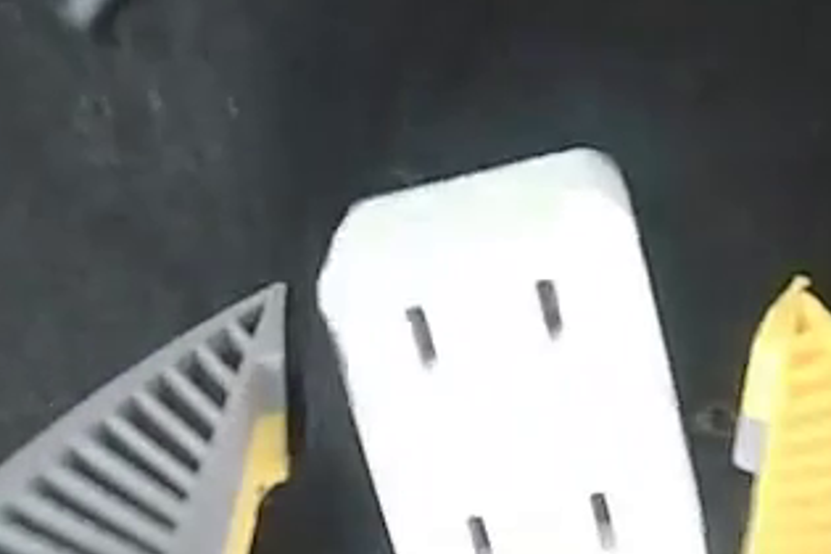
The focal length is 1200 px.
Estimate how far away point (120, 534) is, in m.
0.091
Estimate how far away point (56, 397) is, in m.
0.130
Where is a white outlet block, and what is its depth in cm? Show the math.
Position in the image: (486, 299)
Edges: (375, 480), (677, 404)
Span in pixels = √((677 − 375)² + (480 − 404)²) = 311 px
Actual span ≈ 2.8 cm
Distance = focal length × actual span ÷ span in pixels = 1200 × 2.8 ÷ 311 = 10.8 cm
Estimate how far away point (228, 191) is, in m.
0.123
